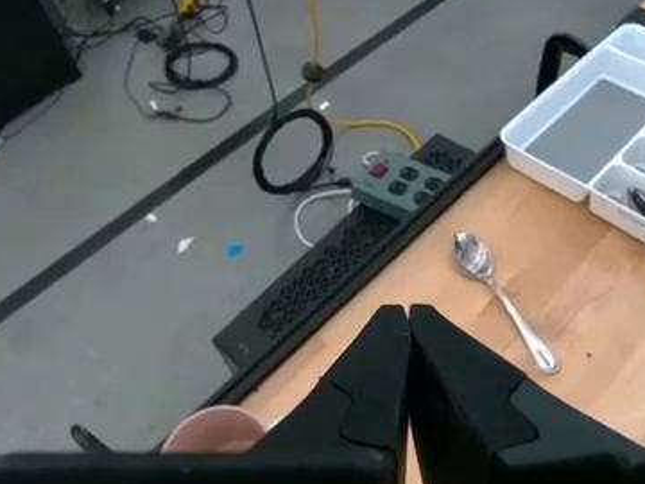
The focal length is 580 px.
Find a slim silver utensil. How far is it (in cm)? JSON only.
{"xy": [472, 253], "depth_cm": 63.4}
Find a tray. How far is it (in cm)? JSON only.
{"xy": [635, 112], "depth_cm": 75.6}
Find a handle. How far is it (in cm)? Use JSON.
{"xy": [540, 352], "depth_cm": 57.7}
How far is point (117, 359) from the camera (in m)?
1.585
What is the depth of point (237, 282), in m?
1.694
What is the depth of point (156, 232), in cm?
183.9
